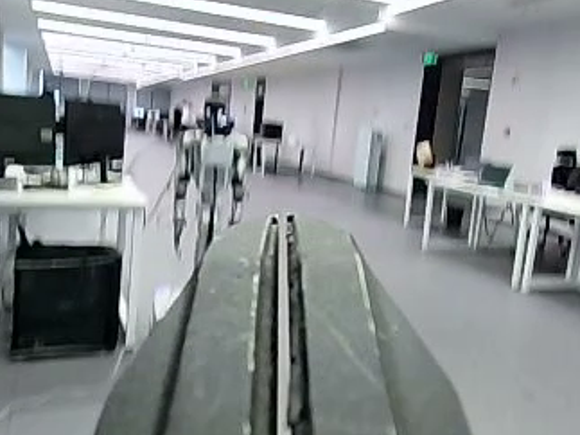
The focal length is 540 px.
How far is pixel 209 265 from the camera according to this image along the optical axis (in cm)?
7.7

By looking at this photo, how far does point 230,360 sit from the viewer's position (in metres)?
0.064

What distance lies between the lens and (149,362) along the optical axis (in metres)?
0.064

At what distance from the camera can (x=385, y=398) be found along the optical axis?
6.0 centimetres

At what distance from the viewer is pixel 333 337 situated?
2.58 inches

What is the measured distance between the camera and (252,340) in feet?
0.217

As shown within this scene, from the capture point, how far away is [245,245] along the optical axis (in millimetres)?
82

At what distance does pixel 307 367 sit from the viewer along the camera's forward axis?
62 mm
